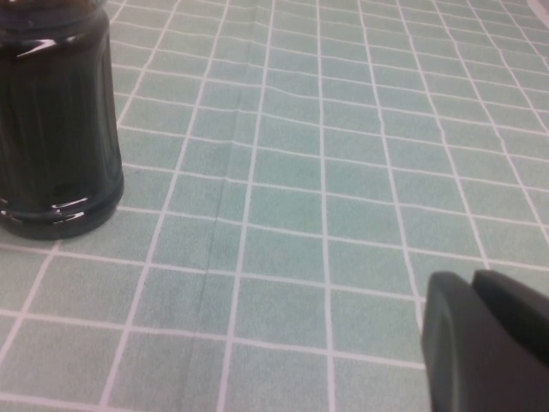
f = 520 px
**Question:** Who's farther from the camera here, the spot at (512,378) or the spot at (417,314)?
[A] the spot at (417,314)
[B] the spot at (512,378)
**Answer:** [A]

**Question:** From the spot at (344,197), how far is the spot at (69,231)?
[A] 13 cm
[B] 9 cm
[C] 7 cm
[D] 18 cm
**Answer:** [D]

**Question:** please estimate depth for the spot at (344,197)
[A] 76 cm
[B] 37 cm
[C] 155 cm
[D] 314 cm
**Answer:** [B]

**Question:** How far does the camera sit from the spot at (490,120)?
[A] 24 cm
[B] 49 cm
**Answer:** [B]

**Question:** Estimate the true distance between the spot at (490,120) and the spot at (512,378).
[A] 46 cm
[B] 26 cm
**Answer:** [A]

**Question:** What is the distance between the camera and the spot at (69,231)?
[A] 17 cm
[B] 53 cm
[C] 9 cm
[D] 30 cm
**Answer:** [D]

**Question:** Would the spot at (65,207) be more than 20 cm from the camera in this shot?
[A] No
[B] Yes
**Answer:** [B]

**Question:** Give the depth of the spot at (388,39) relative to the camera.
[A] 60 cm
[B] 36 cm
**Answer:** [A]

